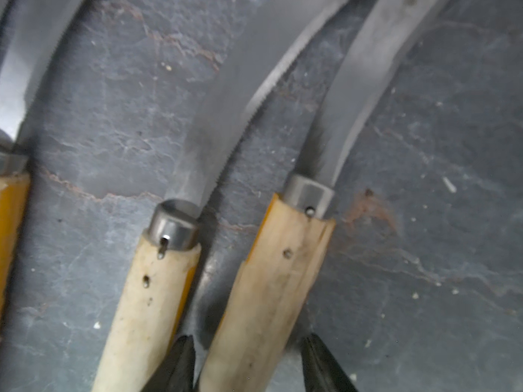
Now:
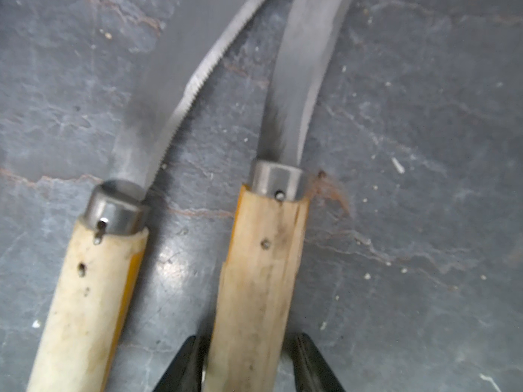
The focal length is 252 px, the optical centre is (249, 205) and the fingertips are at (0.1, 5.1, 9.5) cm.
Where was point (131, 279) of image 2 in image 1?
[186, 290]
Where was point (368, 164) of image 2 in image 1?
[418, 183]
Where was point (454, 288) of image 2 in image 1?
[512, 313]
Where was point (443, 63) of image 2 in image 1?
[499, 81]
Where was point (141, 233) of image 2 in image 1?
[196, 248]
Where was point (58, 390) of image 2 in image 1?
[122, 389]
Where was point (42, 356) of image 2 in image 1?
[109, 357]
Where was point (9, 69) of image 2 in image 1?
[83, 100]
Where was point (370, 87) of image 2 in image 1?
[420, 107]
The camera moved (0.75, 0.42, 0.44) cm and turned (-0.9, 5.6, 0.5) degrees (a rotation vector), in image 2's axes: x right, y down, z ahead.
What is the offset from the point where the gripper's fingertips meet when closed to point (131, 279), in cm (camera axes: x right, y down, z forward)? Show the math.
In image 1: (186, 290)
Lens distortion: small
Corrected for the turn = (186, 290) rotated by (0.9, -5.6, -0.5) degrees = (160, 289)
Disparity in x = 160 - 131 = 29 px
Pixels from centre = 160 - 249 = -89 px
Depth = (focal length · move right - pixels from centre · move ahead) / disparity = (252 · 0.75 - (-89) · 0.44) / 29 = (189 - (-39.16)) / 29 = 228.16 / 29 = 7.9 cm
Right of the camera = (x - centre x) · depth / focal length = (131 - 249) · 7.9 / 252 = -3.7 cm
Down from the camera = (y - centre y) · depth / focal length = (279 - 205) · 7.9 / 252 = 2.3 cm
Offset = (right, down, depth) - fingertips = (-3.7, 2.3, 7.9) - (0.1, 5.1, 9.5) = (-3.8, -2.8, -1.6) cm
Would closing now pinch that exact spot? no
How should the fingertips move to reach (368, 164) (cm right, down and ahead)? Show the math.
In image 1: (418, 183)
Lens distortion: small
Corrected for the turn = (418, 183) rotated by (0.9, -5.6, -0.5) degrees = (384, 179)
Disparity in x = 384 - 368 = 16 px
Pixels from centre = 384 - 249 = 135 px
Depth = (focal length · move right - pixels from centre · move ahead) / disparity = (252 · 0.75 - 135 · 0.44) / 16 = (189 - 59.4) / 16 = 129.6 / 16 = 8.1 cm
Right of the camera = (x - centre x) · depth / focal length = (368 - 249) · 8.1 / 252 = 3.8 cm
Down from the camera = (y - centre y) · depth / focal length = (164 - 205) · 8.1 / 252 = -1.3 cm
Offset = (right, down, depth) - fingertips = (3.8, -1.3, 8.1) - (0.1, 5.1, 9.5) = (3.7, -6.4, -1.4) cm
Would closing now pinch that exact spot? no
